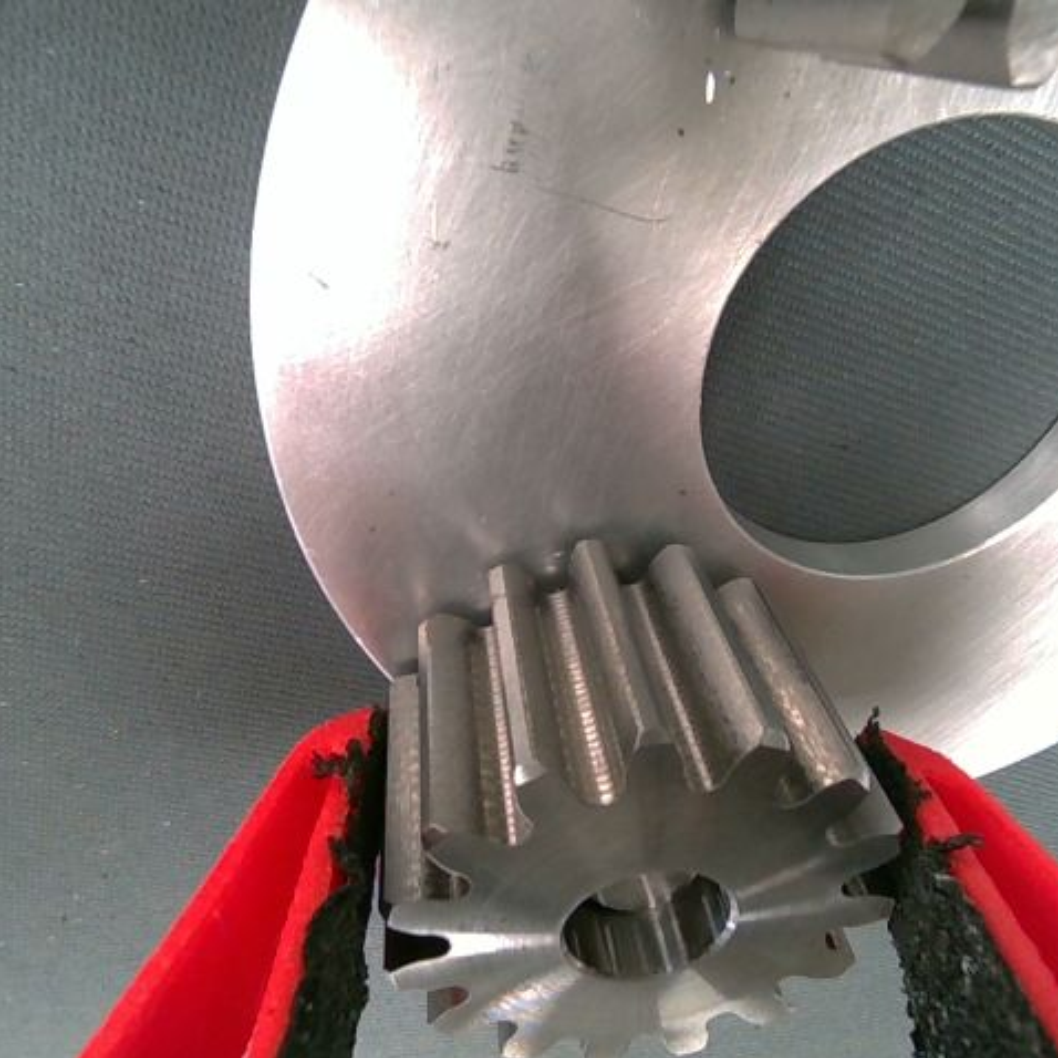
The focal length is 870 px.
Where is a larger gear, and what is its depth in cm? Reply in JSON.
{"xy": [625, 822], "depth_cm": 7.2}
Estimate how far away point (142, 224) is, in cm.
8.0
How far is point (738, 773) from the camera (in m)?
0.07
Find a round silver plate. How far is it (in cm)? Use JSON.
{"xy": [481, 333], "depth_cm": 8.1}
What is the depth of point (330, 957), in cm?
6.9
